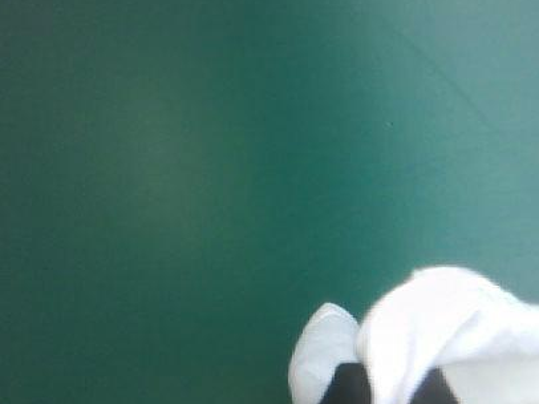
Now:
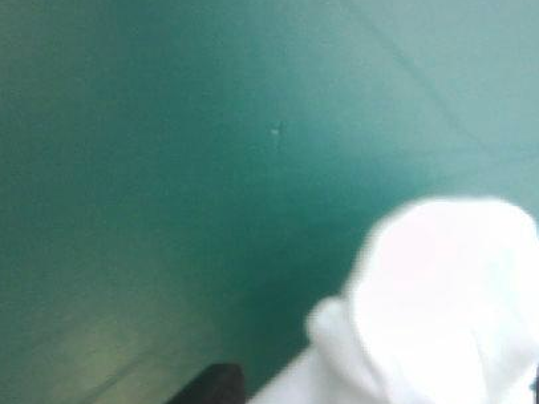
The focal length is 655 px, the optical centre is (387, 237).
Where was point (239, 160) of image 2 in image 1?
[362, 135]
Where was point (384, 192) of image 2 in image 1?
[439, 153]
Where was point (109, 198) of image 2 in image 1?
[293, 154]
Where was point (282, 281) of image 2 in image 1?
[378, 200]
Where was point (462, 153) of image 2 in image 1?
[484, 133]
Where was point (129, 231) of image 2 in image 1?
[301, 171]
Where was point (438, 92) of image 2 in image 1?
[472, 102]
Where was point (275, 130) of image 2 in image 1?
[382, 121]
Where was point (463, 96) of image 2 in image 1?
[486, 104]
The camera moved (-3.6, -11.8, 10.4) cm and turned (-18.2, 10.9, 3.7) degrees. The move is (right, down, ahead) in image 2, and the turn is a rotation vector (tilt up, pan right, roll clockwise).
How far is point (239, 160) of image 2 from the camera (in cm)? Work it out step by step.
Match in image 1: (362, 135)
Lens distortion: small
Corrected for the turn = (362, 135) rotated by (18.2, -10.9, -3.7) degrees = (209, -98)
Disparity in y = -98 − 160 = -258 px
Pixels from centre = -98 − 237 = -335 px
Depth = (focal length × move down − pixels from centre × move ahead) ÷ disparity = (655 × (-11.8) − (-335) × 10.4) ÷ (-258) = (-7729 − (-3484)) ÷ (-258) = -4245 ÷ (-258) = 16.5 cm
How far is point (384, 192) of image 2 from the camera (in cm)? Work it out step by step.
Match in image 1: (439, 153)
Lens distortion: small
Corrected for the turn = (439, 153) rotated by (18.2, -10.9, -3.7) degrees = (298, -76)
Disparity in y = -76 − 192 = -268 px
Pixels from centre = -76 − 237 = -313 px
Depth = (focal length × move down − pixels from centre × move ahead) ÷ disparity = (655 × (-11.8) − (-313) × 10.4) ÷ (-268) = (-7729 − (-3255.2)) ÷ (-268) = -4473.8 ÷ (-268) = 16.7 cm
